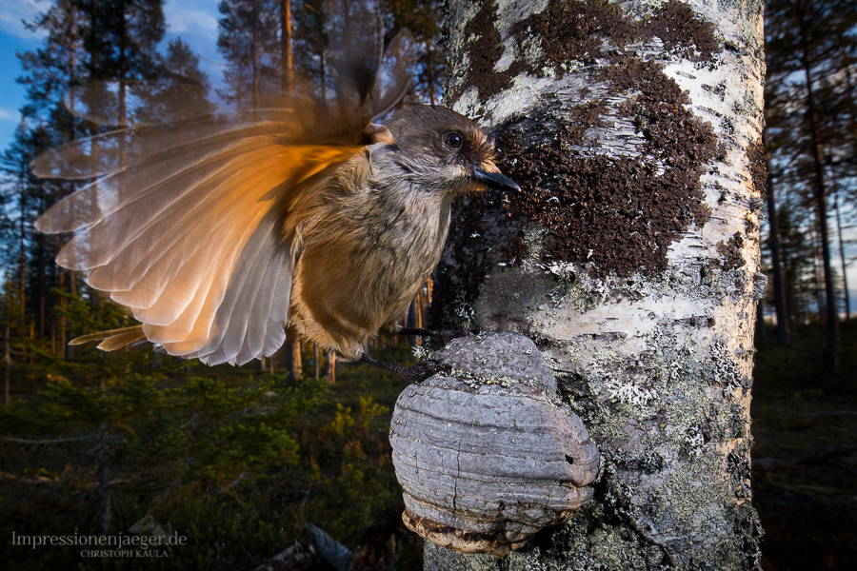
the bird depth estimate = 32.4 centimetres.
